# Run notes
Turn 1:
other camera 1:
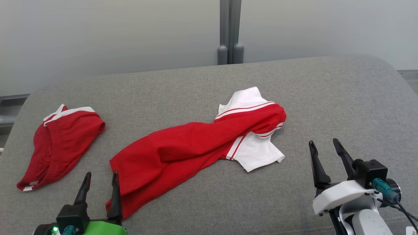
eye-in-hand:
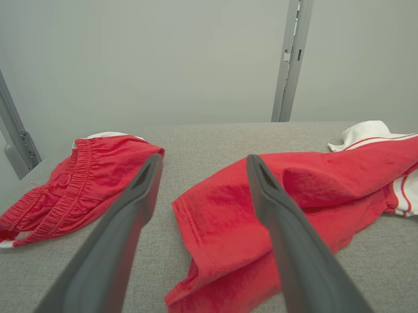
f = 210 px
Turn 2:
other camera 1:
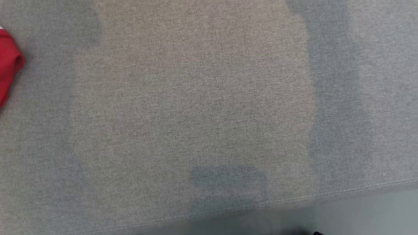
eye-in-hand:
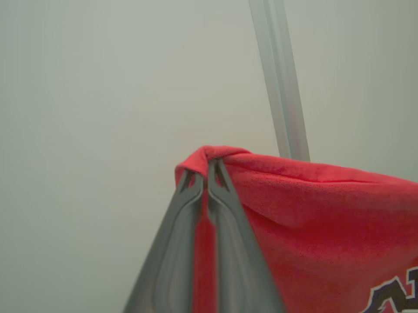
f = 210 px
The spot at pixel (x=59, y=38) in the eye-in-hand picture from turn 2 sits 13 inches from the camera.
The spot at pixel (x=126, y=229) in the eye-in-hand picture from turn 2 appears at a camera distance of 16 inches.
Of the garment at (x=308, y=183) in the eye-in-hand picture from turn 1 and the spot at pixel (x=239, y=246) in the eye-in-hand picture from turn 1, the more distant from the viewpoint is the garment at (x=308, y=183) in the eye-in-hand picture from turn 1.
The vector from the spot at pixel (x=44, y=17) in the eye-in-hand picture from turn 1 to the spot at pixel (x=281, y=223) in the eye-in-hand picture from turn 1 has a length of 34 inches.
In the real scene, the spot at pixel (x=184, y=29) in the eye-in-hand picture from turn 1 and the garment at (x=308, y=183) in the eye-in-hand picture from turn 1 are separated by 25 inches, point to point.
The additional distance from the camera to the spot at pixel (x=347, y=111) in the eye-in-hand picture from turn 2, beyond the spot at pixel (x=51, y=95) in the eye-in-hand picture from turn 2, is 7 inches.
